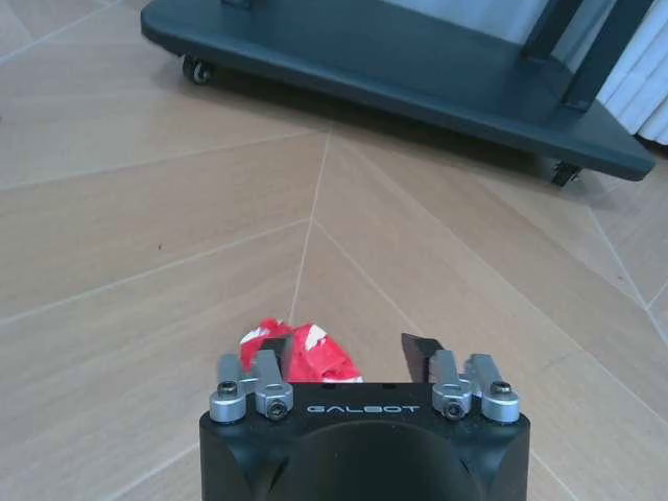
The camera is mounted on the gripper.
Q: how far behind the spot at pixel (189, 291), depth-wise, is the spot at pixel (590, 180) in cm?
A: Estimated 35.0 cm.
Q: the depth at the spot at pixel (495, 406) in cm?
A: Around 12.4 cm.
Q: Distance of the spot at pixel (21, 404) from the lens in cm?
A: About 24.6 cm from the camera.
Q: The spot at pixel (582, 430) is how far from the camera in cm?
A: Depth: 33.6 cm.
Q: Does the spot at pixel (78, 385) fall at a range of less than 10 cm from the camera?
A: No
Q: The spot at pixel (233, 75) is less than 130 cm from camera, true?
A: Yes
